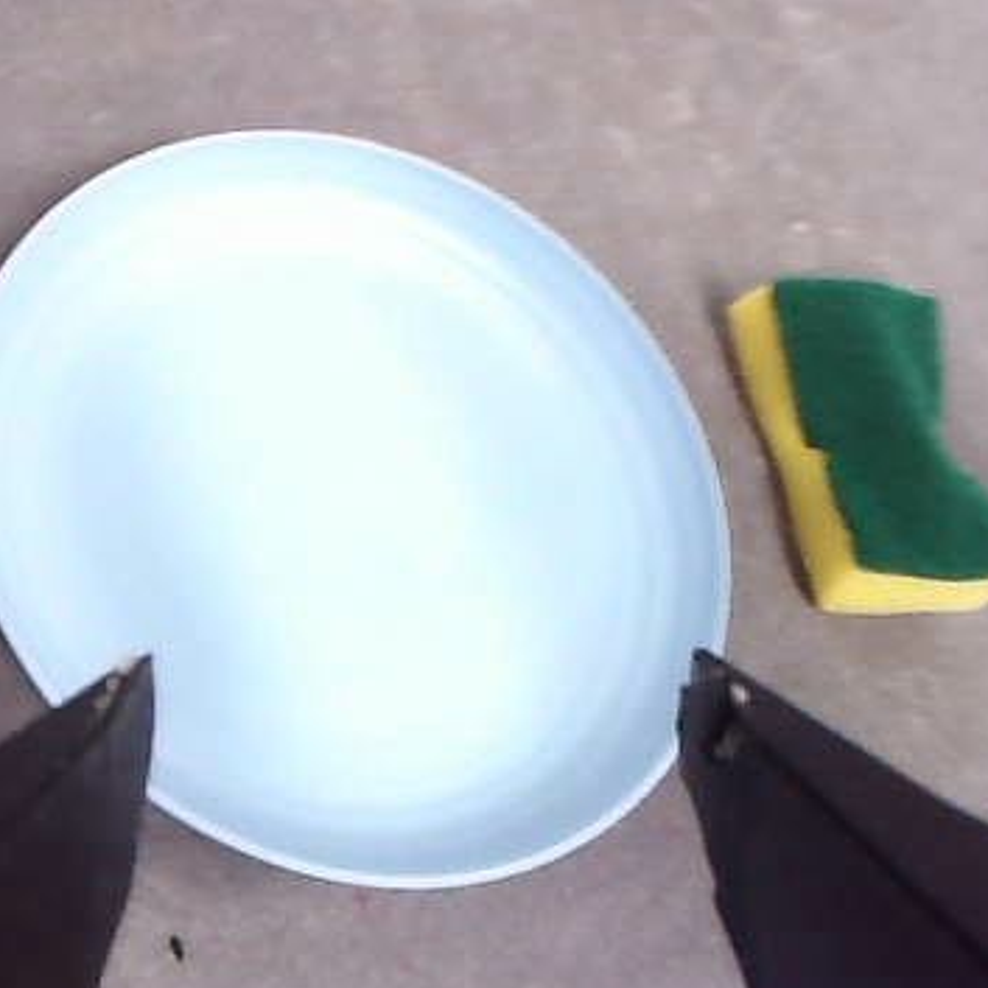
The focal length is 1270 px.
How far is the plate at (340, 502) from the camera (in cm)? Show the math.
Physical size ≈ 21.0 cm
Edge pixels: (40, 218), (648, 794)
Size in the image = √((648 - 40)² + (794 - 218)²) = 838 px
Distance = focal length × physical size / size in the image = 1270 × 21.0 / 838 = 31.8 cm
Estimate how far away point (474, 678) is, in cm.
32.9
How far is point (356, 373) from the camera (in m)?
0.36
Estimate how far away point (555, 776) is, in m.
0.32
